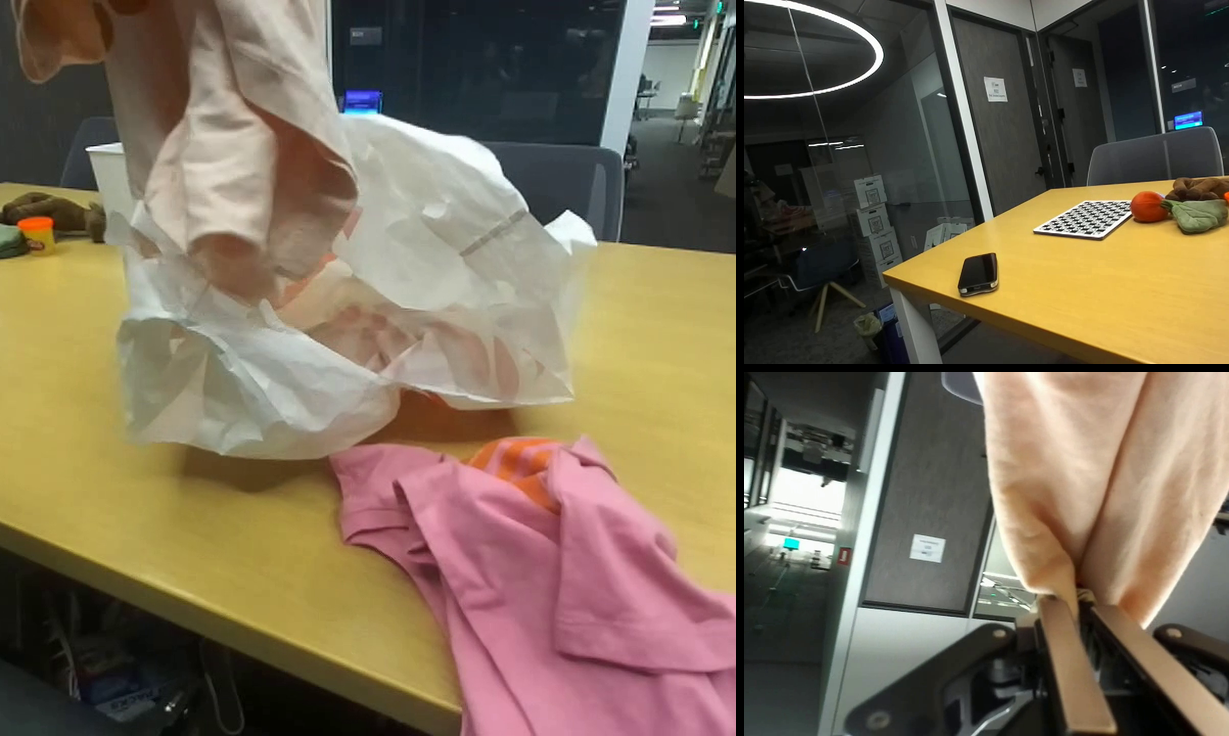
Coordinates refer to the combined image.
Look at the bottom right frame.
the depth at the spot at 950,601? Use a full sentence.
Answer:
From where the picture was taken, the spot at 950,601 is about 351.6cm away.
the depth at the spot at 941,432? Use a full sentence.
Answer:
From where the picture was taken, the spot at 941,432 is about 297.5cm away.
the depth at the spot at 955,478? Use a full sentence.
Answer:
From where the picture was taken, the spot at 955,478 is about 313.5cm away.
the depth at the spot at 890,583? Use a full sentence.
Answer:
From where the picture was taken, the spot at 890,583 is about 327.5cm away.
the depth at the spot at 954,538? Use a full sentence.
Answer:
From where the picture was taken, the spot at 954,538 is about 331.4cm away.
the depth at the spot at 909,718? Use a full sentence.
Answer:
From where the picture was taken, the spot at 909,718 is about 8.2cm away.
